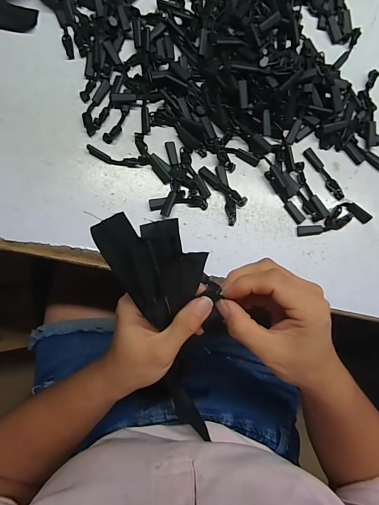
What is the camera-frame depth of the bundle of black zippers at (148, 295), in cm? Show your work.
Edge pixels: (103, 220), (209, 440)
Real span across the view ≈ 19.4 cm
Span in the image = √((209 - 103)² + (440 - 220)²) = 244 px
Focal length ≈ 310 px
Depth = focal length × real span / span in the image = 310 × 19.4 / 244 = 24.6 cm
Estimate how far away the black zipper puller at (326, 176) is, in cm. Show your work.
Edge pixels: (305, 149), (342, 199)
Real span across the view ≈ 6.0 cm
Span in the image = √((342 - 305)² + (199 - 149)²) = 62 px
Depth = focal length × real span / span in the image = 310 × 6.0 / 62 = 30.0 cm
